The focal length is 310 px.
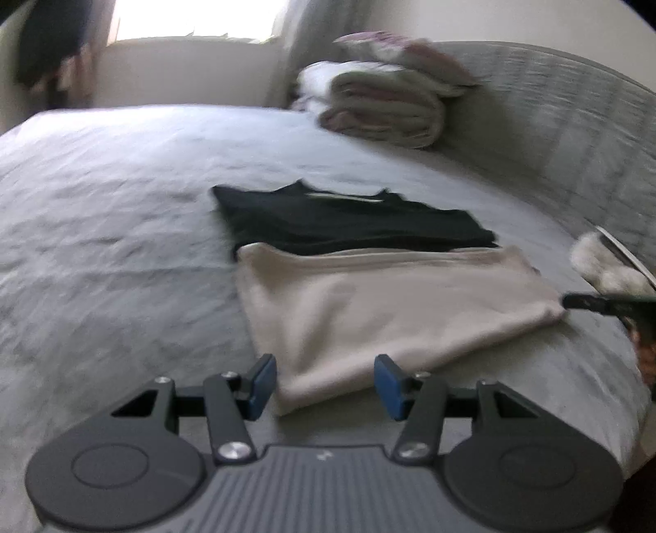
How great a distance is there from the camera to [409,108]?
1005 mm

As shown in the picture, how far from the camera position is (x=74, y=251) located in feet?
0.720

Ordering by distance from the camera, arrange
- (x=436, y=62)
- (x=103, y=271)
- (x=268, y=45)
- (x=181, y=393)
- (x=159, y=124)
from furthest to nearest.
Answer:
1. (x=268, y=45)
2. (x=436, y=62)
3. (x=159, y=124)
4. (x=103, y=271)
5. (x=181, y=393)

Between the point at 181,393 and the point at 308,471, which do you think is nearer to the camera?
the point at 308,471

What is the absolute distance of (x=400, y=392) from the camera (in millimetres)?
100

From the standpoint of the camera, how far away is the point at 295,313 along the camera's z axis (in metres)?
0.215

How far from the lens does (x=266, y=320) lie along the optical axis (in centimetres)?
19.9

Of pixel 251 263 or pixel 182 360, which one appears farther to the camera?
pixel 251 263

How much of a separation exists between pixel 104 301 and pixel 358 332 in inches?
7.53

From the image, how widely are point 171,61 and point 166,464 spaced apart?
2628mm

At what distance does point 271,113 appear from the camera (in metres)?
1.165

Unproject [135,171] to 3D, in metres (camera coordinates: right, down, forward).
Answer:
(-0.298, -0.186, 0.397)

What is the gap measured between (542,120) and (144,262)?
1.187 meters

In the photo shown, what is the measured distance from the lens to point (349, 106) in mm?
962

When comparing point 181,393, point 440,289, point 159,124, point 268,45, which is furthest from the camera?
point 268,45

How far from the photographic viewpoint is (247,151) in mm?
575

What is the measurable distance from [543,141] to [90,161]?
4.107 ft

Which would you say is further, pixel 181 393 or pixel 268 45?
pixel 268 45

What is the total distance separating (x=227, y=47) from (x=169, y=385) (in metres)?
2.606

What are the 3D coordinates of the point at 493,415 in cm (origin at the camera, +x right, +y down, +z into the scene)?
(4.6, 3.4, 6.9)

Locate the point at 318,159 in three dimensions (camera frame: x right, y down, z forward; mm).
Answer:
(-11, -278, 620)

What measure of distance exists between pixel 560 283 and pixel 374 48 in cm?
120.9

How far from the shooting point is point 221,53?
1753 mm
